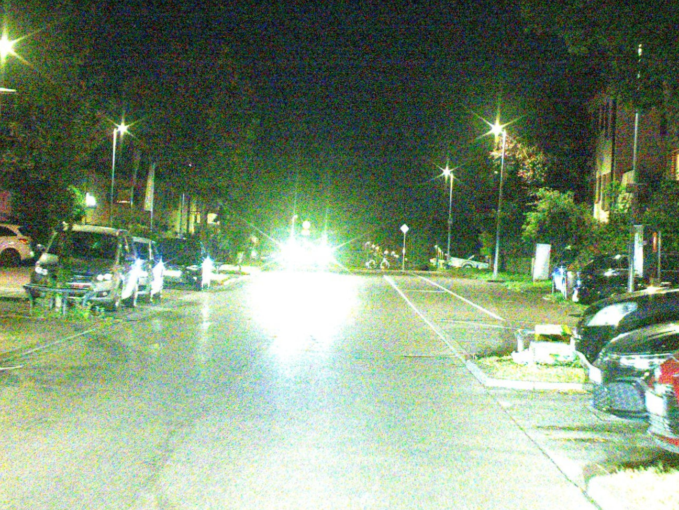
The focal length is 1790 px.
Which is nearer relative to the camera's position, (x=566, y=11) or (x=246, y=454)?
(x=246, y=454)

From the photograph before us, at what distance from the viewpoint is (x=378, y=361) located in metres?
23.5

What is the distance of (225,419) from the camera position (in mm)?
15615

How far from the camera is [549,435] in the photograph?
14.6 m

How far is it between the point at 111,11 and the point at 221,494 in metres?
22.0

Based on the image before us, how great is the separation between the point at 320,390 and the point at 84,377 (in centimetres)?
265

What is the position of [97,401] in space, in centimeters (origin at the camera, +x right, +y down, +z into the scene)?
(-226, 135, 1679)

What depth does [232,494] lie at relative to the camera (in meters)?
11.0

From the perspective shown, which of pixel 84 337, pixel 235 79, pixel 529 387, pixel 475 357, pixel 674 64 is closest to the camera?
pixel 529 387

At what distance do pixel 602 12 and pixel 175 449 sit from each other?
10.1 metres

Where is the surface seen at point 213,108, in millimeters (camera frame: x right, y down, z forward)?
(-4306, -4990, 61793)

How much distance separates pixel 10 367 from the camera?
68.2ft

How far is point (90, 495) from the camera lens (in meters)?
10.8

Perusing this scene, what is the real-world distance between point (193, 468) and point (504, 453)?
7.97 ft

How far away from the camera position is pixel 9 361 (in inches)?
832

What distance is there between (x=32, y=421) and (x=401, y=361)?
925 centimetres

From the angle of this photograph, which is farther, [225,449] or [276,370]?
[276,370]

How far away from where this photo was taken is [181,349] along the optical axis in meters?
24.9

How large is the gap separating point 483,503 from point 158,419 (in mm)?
5244

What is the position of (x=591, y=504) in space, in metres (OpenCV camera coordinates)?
(1.50, 1.48, 10.66)

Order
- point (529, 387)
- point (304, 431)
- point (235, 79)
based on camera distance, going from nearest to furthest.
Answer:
point (304, 431) → point (529, 387) → point (235, 79)

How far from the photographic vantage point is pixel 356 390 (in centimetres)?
1894
